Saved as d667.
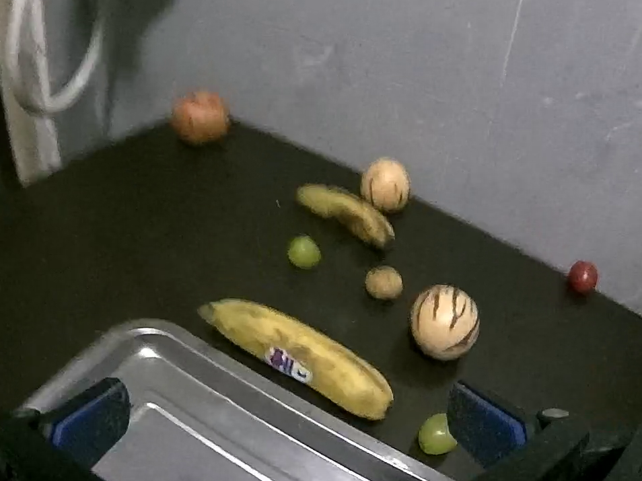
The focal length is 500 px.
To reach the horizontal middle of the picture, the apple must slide right.
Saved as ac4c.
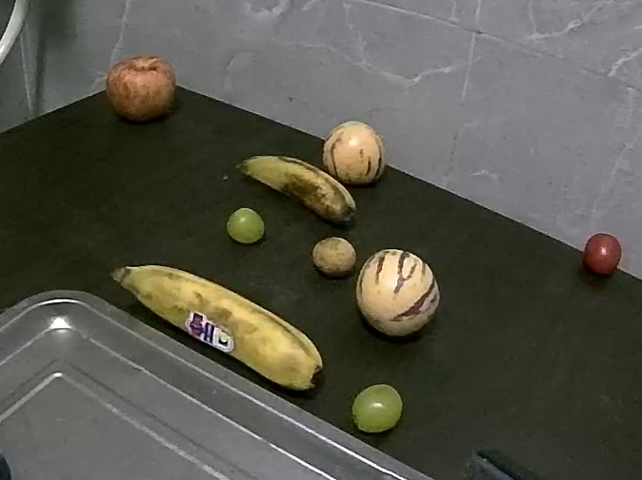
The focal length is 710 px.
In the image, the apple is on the left.
